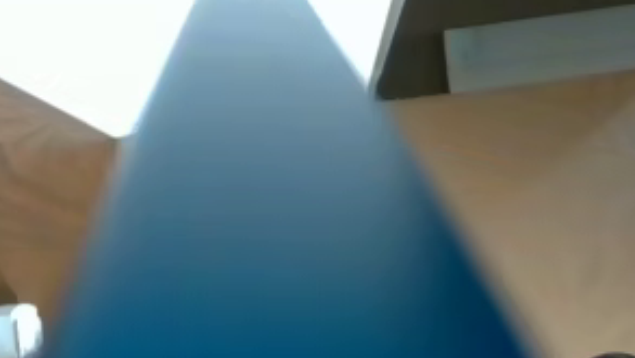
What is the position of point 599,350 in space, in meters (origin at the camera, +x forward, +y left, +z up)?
(0.914, -0.351, -0.218)

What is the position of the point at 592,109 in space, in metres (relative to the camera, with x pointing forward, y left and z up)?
(0.938, -0.338, 0.083)

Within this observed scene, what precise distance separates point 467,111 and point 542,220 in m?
0.167

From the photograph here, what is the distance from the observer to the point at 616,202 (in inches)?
36.51

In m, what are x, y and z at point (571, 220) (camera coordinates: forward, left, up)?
(0.927, -0.315, -0.055)

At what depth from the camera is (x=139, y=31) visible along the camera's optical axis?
59.1cm

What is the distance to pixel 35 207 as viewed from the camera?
69.3 cm

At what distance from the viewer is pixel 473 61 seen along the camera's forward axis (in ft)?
9.754

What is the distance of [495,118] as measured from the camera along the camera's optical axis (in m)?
0.941

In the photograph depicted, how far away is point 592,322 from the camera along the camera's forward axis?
91.7 cm

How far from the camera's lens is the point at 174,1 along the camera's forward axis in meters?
0.539

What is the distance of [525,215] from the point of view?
93.0cm

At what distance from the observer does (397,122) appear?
37.40 inches

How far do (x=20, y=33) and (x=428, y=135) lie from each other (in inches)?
21.61
